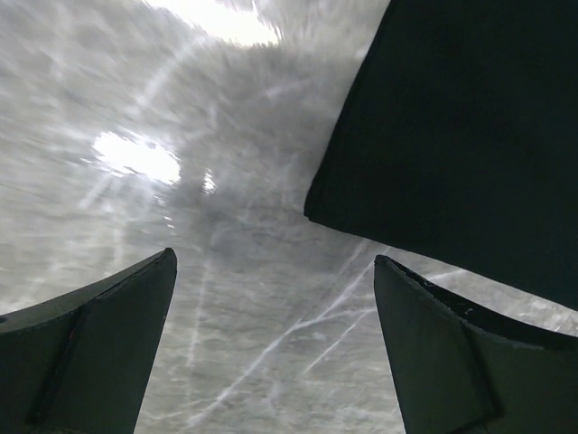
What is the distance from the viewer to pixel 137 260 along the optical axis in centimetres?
18.8

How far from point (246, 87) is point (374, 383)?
0.200 metres

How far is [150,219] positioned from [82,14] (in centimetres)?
9.2

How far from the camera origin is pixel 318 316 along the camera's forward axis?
0.210 m

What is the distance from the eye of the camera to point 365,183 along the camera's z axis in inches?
7.04

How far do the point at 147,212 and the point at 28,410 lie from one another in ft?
0.387

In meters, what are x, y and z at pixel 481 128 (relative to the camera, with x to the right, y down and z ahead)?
(0.095, -0.044, 0.171)

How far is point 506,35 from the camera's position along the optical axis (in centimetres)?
15.5

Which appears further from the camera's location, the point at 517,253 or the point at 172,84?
the point at 517,253

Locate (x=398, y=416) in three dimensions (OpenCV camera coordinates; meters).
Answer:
(0.079, 0.139, 0.248)

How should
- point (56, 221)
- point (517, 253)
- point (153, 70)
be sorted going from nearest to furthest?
point (153, 70) < point (56, 221) < point (517, 253)

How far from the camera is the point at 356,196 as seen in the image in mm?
181

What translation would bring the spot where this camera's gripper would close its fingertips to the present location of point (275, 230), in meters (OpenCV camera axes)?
(0.000, -0.012, 0.037)

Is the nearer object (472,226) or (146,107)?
(146,107)

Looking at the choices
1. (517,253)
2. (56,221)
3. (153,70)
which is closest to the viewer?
(153,70)

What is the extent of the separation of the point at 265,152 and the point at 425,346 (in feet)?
0.368

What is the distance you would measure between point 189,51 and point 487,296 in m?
0.211

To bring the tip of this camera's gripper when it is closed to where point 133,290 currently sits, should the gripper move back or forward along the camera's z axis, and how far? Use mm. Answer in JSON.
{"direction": "back", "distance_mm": 41}

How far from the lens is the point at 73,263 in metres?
0.186

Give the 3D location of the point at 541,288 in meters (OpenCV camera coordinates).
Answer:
(0.154, 0.042, 0.212)

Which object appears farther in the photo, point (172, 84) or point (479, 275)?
point (479, 275)

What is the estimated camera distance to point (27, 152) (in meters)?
0.163

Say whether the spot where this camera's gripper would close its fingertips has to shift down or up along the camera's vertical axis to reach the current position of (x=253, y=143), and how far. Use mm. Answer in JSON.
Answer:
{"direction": "up", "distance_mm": 54}

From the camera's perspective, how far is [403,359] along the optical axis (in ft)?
0.366

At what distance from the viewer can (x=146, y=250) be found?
18.6cm

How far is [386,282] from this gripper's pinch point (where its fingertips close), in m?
0.047

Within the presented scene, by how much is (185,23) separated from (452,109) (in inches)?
4.99
